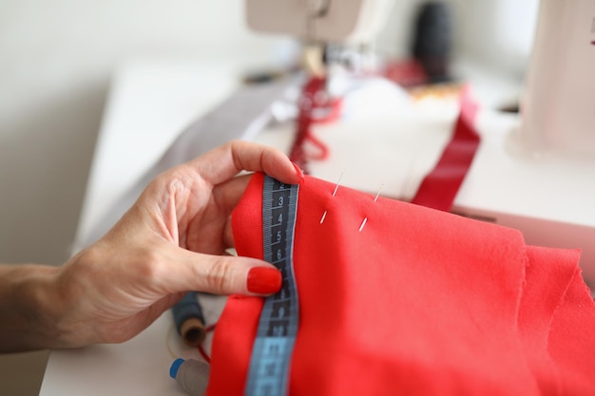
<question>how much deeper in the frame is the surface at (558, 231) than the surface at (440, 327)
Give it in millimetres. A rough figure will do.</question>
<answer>98 mm</answer>
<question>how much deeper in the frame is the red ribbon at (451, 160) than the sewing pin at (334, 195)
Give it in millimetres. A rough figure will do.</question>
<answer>111 mm</answer>
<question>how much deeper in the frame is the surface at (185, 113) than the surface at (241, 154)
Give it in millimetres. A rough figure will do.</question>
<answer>248 mm</answer>
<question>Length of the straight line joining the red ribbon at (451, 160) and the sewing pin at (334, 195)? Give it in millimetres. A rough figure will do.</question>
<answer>142 mm</answer>
